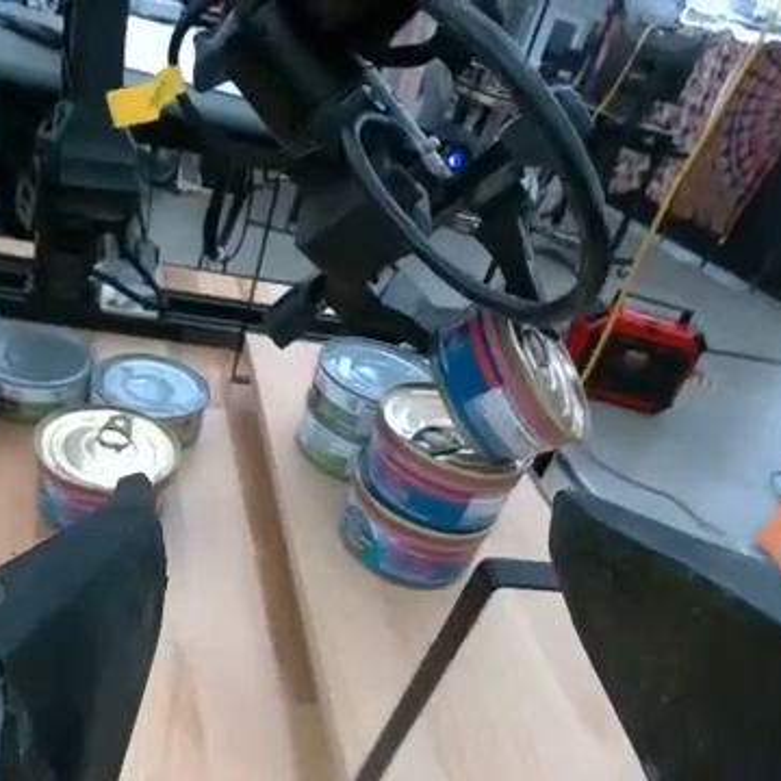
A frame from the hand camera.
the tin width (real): 2.4 in.
